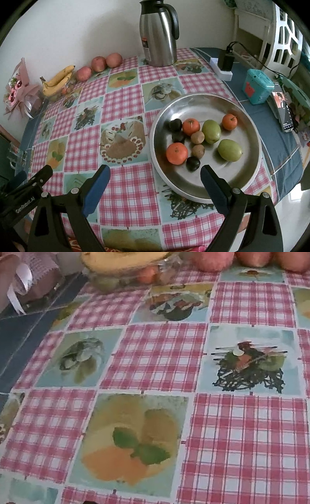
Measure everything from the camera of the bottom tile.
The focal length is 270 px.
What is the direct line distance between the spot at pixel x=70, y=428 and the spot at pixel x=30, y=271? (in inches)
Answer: 14 in.
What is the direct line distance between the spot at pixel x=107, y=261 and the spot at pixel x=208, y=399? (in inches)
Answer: 13 in.
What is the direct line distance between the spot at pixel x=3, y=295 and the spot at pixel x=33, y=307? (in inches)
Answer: 4 in.
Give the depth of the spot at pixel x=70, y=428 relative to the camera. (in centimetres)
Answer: 30 cm.
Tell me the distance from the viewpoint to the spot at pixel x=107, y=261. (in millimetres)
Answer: 453 mm.
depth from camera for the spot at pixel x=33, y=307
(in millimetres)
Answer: 569 mm.
